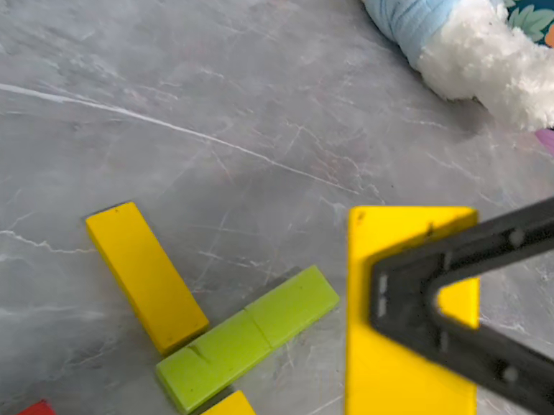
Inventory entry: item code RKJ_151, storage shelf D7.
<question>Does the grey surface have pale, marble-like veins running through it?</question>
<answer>Yes, pale veins run across the grey surface.</answer>
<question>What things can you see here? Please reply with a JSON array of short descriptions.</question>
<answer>["yellow blocks", "green block", "red object at the edge", "black gripper part", "fluffy white and light blue item", "patterned fabric", "grey marbled surface"]</answer>
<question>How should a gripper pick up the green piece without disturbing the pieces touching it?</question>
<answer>Grip it gently across its narrow sides and lift it straight up.</answer>
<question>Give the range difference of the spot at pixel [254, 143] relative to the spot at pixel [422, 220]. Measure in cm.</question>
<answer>30.1 cm.</answer>
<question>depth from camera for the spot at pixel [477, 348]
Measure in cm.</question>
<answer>8.7 cm.</answer>
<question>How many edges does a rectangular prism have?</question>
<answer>A rectangular prism has twelve edges.</answer>
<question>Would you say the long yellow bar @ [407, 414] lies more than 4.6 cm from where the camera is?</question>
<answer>Yes.</answer>
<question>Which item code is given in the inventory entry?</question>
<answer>RKJ_151</answer>
